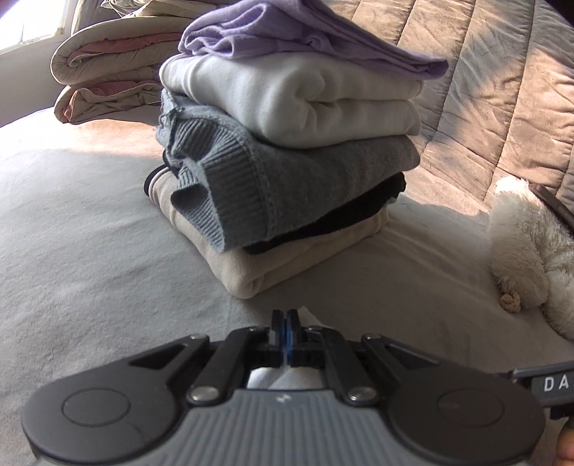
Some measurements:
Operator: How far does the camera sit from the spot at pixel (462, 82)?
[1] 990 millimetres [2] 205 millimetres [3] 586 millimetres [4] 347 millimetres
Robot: [4] 347 millimetres
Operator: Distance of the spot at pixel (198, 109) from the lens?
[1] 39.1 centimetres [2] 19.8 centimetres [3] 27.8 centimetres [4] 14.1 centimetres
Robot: [4] 14.1 centimetres
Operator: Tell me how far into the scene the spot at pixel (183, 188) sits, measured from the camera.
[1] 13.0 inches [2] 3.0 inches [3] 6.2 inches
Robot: [3] 6.2 inches
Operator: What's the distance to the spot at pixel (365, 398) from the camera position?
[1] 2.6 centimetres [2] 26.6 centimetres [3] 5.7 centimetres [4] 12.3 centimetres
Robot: [3] 5.7 centimetres
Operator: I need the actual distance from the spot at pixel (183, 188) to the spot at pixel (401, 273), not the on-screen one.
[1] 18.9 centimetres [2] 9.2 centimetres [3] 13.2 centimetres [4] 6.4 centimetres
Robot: [1] 18.9 centimetres
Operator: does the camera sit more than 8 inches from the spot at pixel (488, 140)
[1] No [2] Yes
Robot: [2] Yes
